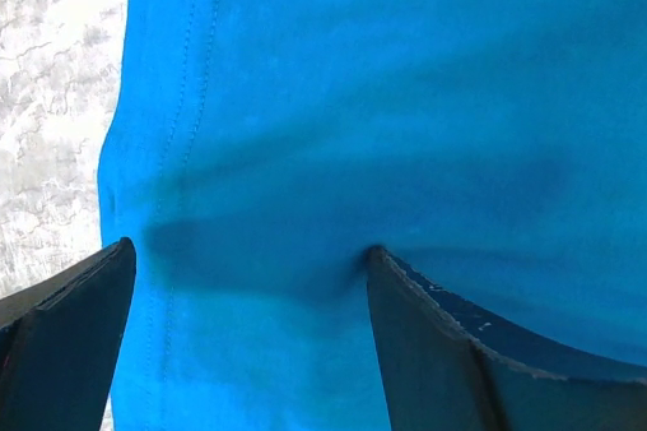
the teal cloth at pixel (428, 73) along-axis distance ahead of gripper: 2.7 cm.
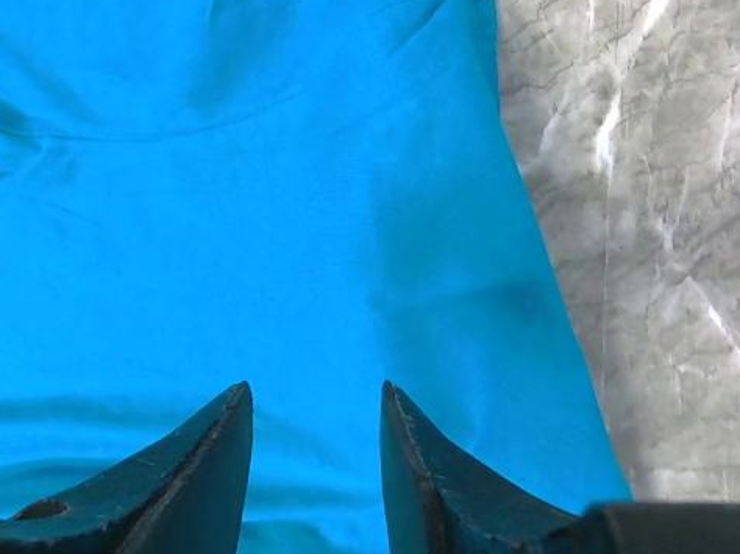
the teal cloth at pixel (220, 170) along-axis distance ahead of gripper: 9.6 cm.
